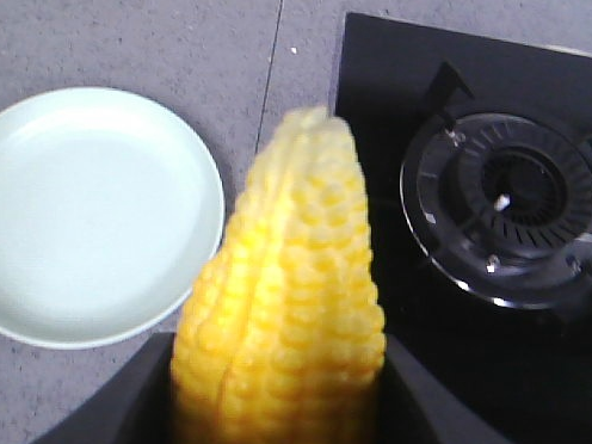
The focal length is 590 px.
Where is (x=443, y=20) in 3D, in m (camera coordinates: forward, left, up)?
(0.559, -0.137, 0.187)

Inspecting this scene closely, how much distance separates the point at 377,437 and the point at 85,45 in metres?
0.468

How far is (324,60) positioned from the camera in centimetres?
52.0

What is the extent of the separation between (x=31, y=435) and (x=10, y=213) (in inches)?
6.08

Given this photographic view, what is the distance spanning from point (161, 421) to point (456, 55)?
508 mm

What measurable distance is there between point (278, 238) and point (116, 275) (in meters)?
0.332

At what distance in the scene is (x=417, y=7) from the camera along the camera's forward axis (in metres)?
0.561

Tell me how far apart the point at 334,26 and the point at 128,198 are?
0.248 metres

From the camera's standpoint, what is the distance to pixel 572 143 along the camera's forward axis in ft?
1.638

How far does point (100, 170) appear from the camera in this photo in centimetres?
43.9

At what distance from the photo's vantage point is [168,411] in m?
0.101

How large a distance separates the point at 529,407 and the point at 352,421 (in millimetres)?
358

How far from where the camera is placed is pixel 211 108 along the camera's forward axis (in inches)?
18.99

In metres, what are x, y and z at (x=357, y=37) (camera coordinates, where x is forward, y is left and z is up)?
(0.531, -0.054, 0.164)

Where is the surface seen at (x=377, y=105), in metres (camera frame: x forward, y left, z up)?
(0.506, -0.069, 0.099)

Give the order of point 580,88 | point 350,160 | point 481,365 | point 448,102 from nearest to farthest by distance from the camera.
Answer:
1. point 350,160
2. point 481,365
3. point 448,102
4. point 580,88

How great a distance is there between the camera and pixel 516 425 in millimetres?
402

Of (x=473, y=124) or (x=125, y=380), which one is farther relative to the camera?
(x=473, y=124)

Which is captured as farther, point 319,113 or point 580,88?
point 580,88

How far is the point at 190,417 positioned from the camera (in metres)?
0.095

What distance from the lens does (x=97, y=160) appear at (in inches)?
17.40

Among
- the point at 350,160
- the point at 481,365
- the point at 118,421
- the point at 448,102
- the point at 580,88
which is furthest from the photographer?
the point at 580,88

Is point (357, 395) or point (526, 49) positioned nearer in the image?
point (357, 395)
